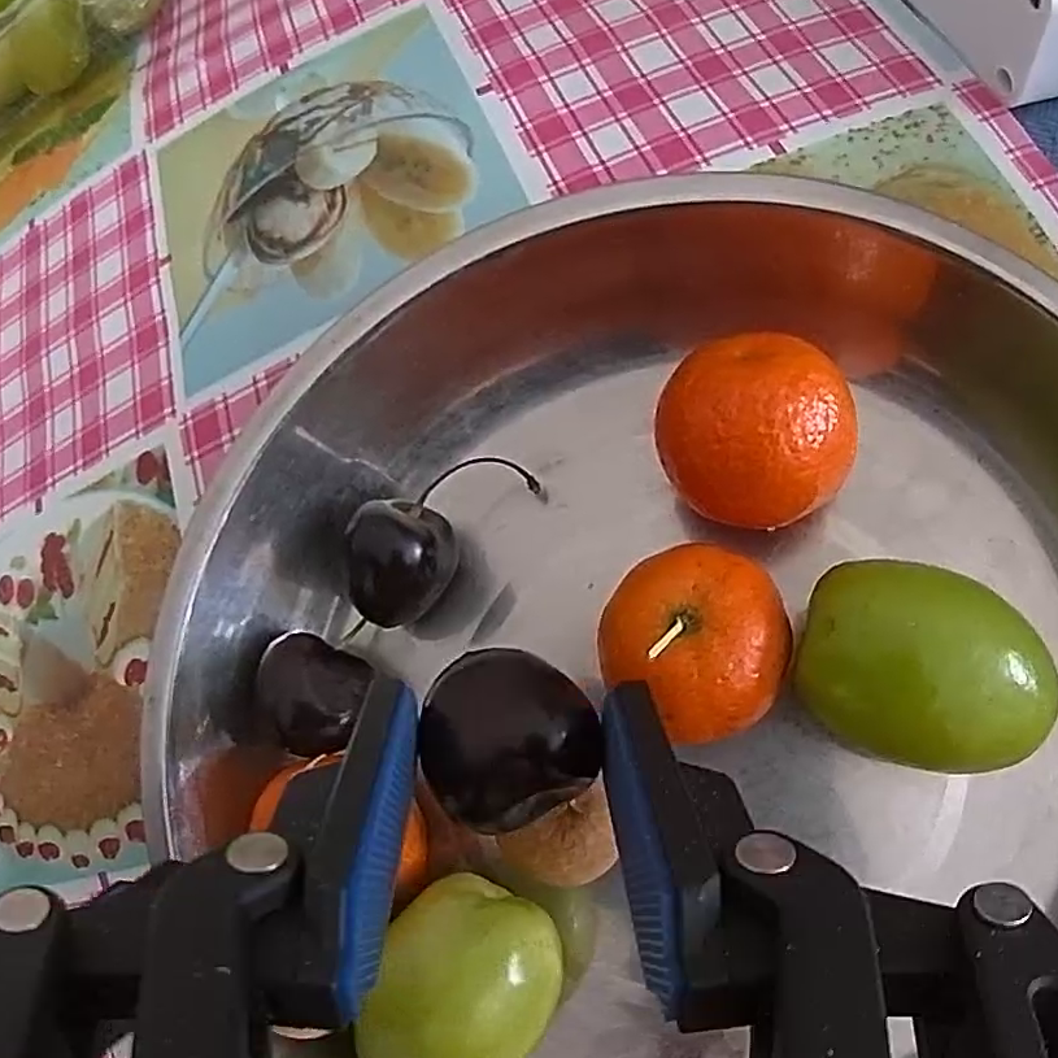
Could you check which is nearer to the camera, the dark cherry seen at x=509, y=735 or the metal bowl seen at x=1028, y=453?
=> The dark cherry.
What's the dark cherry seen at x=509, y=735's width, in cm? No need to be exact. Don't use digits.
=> Three centimetres.
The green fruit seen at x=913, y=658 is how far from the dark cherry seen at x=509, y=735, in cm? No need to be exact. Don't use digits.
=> Seven centimetres.
